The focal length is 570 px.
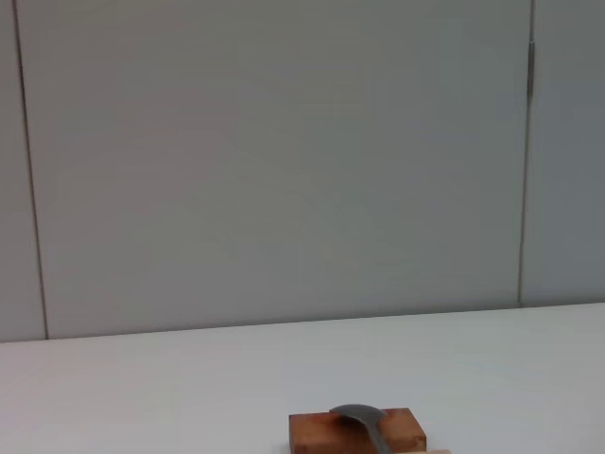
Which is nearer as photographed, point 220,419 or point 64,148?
point 220,419

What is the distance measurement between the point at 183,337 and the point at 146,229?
90 millimetres

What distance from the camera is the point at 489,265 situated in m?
0.503

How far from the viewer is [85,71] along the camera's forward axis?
1.400ft

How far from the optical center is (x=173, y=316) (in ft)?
1.546

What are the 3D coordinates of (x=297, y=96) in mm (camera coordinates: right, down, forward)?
(1, -105, 454)

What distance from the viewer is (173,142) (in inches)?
17.57

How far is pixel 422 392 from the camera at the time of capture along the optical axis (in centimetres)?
34.4

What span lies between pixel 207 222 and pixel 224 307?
73mm

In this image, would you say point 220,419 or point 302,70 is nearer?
point 220,419

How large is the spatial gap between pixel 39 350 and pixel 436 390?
291 millimetres

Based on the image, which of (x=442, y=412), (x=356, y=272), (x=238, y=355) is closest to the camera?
(x=442, y=412)

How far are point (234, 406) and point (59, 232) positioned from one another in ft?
0.688

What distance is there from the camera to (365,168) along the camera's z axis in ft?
1.553

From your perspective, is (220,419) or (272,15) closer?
(220,419)

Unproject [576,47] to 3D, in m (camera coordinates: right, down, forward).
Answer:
(0.232, -0.151, 0.482)

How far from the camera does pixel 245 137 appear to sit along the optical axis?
0.454 m

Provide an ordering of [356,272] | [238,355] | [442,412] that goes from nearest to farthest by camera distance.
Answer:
1. [442,412]
2. [238,355]
3. [356,272]

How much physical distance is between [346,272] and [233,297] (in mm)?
97

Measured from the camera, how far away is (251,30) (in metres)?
0.439

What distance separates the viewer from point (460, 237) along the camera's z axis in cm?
49.6

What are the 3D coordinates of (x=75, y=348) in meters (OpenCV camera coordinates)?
(-0.167, 0.090, 0.440)

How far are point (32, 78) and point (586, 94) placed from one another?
1.449 feet
